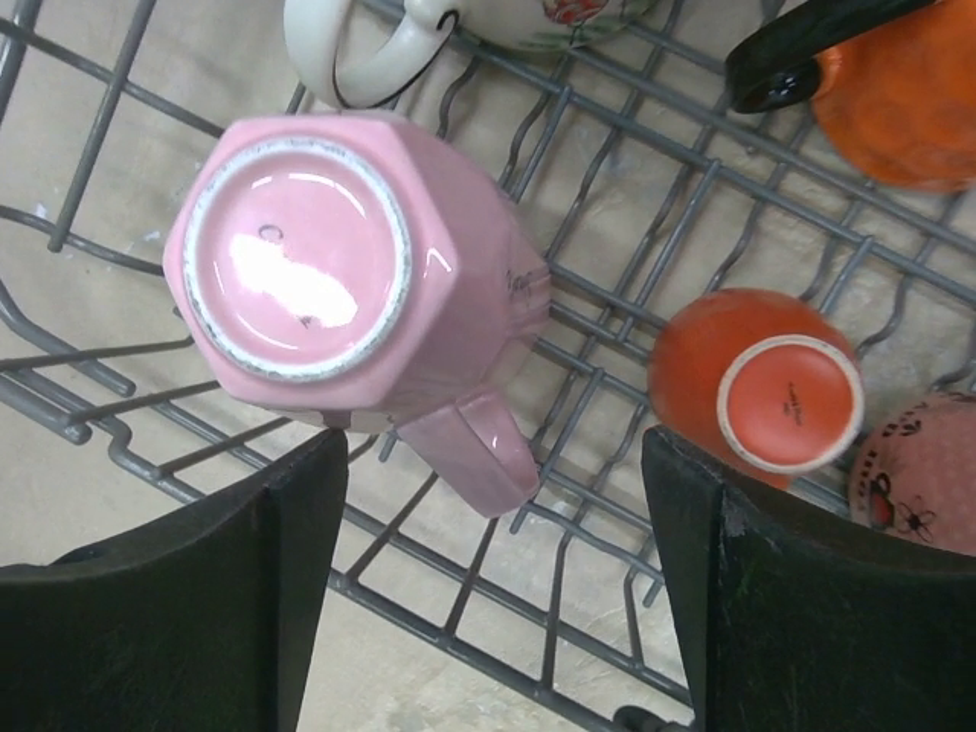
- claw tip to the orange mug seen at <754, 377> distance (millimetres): 71
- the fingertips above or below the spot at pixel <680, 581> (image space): above
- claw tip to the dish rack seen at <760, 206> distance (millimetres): 136
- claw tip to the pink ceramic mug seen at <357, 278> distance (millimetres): 56
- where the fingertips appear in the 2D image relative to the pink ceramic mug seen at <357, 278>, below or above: below
